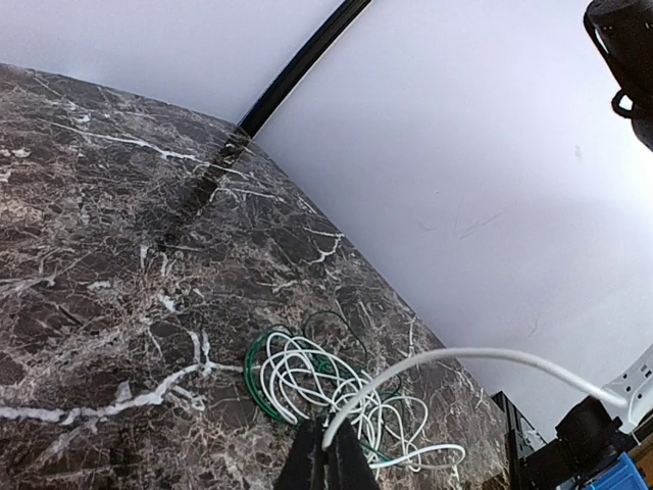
Prompt: The surface at (522, 112) and the surface at (404, 69): how much farther off is the second one in cm? A rough figure will do. Just the number.
Response: 8

Prompt: So how far away from us is the surface at (555, 100) in this picture in cm? A rough figure will do. Just the number.
Response: 47

Prompt: The surface at (157, 151) further away than the surface at (274, 142)?
Response: no

Prompt: Give me the range from the camera to the surface at (186, 27). Give it in cm. A rough figure will do. Just the number.
Response: 41

Prompt: Quick one: depth of the surface at (354, 213) in cm? A rough figure will do. Just the number.
Response: 64

